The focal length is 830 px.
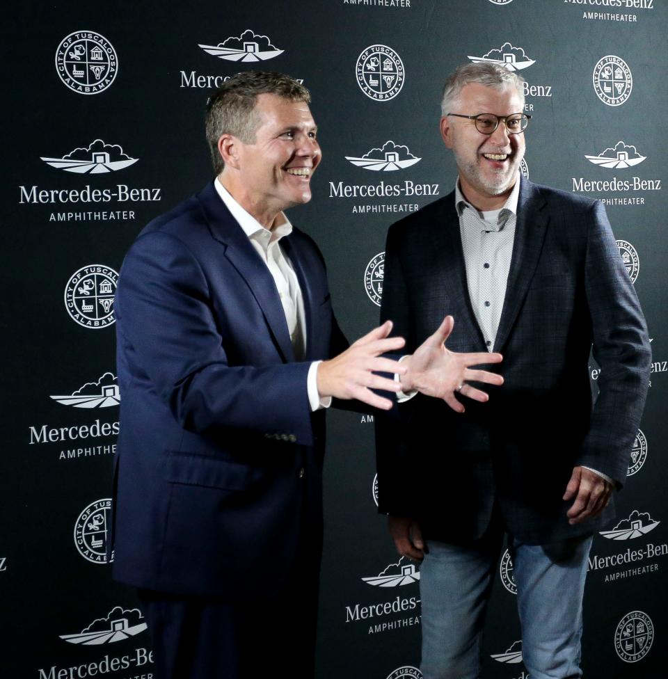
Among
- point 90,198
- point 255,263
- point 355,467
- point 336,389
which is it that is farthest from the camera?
point 355,467

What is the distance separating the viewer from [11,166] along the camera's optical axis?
246cm

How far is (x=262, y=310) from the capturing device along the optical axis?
6.16 feet

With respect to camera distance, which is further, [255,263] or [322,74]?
[322,74]

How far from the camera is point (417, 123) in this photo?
3.09m

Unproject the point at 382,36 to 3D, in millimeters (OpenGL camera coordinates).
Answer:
(174, 1091, -2992)

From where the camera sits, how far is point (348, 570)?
309 centimetres

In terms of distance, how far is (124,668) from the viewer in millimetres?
2746

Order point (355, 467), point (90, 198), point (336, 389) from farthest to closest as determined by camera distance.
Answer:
point (355, 467)
point (90, 198)
point (336, 389)

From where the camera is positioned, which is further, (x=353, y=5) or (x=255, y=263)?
(x=353, y=5)

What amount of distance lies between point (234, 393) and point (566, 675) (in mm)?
1202

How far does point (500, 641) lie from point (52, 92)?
262 cm

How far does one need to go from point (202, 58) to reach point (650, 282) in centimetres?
211

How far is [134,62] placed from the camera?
261 cm

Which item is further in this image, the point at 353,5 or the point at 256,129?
the point at 353,5

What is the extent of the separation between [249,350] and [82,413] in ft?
3.33

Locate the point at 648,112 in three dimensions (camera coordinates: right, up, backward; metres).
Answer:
(1.33, 0.96, -3.53)

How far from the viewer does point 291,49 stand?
2834 millimetres

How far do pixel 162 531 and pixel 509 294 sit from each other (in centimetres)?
101

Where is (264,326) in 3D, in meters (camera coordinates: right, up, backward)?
(-0.16, 0.03, -1.88)

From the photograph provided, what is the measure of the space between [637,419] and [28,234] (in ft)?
5.91

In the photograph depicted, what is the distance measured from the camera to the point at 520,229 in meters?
2.12

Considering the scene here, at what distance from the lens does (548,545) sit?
6.84 ft
